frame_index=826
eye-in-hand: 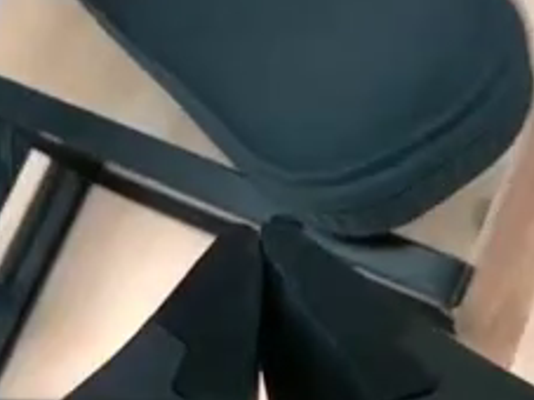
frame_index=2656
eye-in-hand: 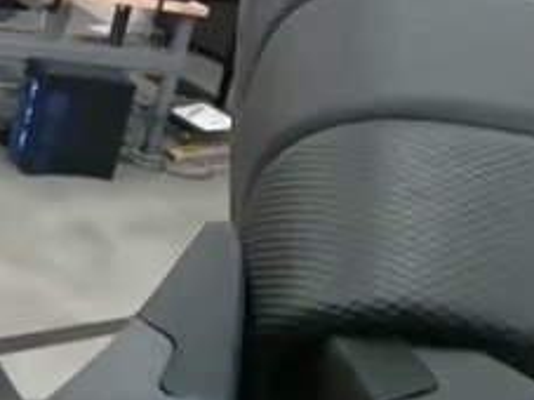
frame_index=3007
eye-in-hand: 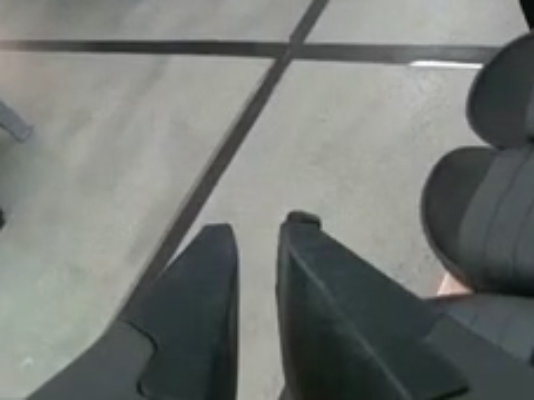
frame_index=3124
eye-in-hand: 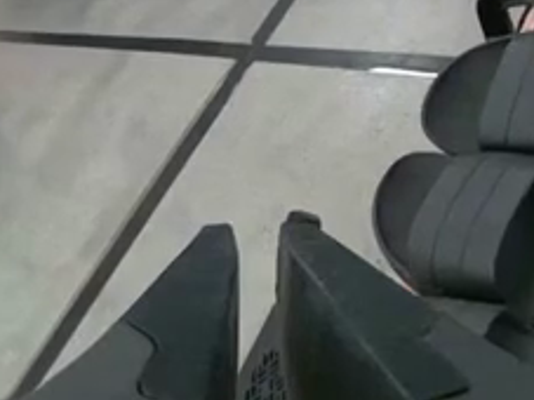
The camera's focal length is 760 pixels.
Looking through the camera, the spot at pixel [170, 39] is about 2860 mm away.
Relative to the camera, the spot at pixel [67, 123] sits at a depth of 2837 mm.
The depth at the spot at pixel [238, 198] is 2173 mm.
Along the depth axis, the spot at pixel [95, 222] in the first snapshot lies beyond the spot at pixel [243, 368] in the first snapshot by 350 mm.
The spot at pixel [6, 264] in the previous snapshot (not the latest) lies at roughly 2686 mm from the camera.
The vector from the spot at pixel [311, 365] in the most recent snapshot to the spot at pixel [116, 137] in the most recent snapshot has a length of 2614 mm.
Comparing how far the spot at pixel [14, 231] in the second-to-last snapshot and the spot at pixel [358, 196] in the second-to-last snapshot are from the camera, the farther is the spot at pixel [14, 231] in the second-to-last snapshot.
